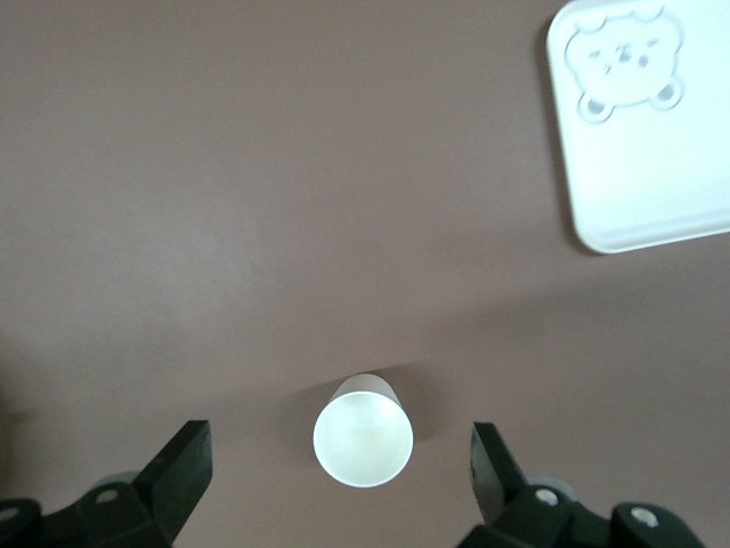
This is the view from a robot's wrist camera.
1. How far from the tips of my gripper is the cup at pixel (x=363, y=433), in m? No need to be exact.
0.27 m
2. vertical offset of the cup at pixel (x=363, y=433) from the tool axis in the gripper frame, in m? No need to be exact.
down: 0.10 m
